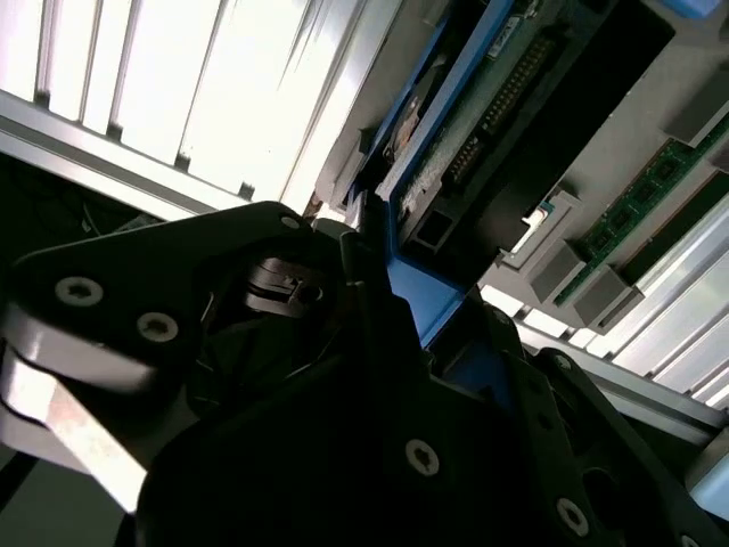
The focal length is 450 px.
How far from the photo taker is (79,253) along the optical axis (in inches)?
2.90

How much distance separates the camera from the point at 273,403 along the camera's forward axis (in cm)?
7.2

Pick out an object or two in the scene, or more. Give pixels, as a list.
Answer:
- disk (490, 103)

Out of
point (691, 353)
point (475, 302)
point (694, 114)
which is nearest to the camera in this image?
point (475, 302)

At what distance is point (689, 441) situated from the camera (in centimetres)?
37.1

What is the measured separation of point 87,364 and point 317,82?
20.7 cm

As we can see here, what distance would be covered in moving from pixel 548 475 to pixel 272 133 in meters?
0.224

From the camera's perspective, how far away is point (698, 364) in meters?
0.327

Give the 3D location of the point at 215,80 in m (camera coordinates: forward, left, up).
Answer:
(0.237, 0.078, 0.101)

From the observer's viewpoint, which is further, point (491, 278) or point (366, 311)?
point (491, 278)

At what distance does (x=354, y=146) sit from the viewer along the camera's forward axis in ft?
0.804

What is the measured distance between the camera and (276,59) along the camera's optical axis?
0.231m

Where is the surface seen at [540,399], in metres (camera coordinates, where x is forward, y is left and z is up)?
(0.093, -0.037, -0.026)

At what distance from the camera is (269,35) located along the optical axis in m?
0.225

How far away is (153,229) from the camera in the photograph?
0.087 m

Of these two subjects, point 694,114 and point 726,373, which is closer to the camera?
point 694,114

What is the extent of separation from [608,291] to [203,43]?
267 millimetres

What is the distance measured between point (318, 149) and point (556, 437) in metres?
0.207
